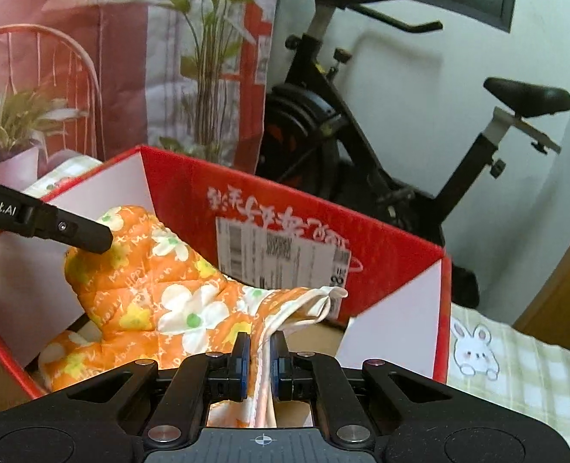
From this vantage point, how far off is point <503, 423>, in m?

Roughly 0.047 metres.

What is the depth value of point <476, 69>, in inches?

Roughly 32.7 inches.

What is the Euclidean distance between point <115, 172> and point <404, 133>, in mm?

Roughly 1046 millimetres.

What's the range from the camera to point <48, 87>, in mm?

Roughly 428 millimetres.

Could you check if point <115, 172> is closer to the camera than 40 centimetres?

Yes.

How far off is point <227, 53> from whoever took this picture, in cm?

Roughly 73.5 centimetres.

